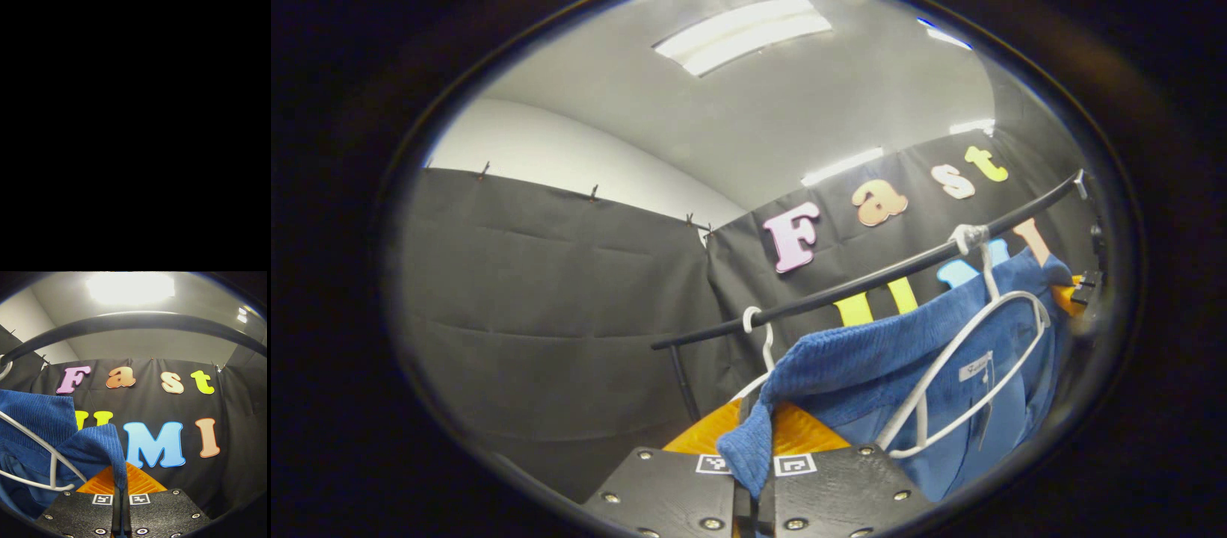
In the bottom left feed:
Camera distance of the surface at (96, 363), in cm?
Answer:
Approximately 99.3 centimeters.
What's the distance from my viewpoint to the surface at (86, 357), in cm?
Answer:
Approximately 239.3 centimeters.
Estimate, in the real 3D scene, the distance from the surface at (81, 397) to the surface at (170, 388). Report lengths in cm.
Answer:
Approximately 64.5 centimeters.
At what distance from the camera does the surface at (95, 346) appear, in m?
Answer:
Approximately 2.122 meters.
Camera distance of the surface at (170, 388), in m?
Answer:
Approximately 0.831 meters.
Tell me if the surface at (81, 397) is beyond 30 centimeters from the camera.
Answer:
Yep.
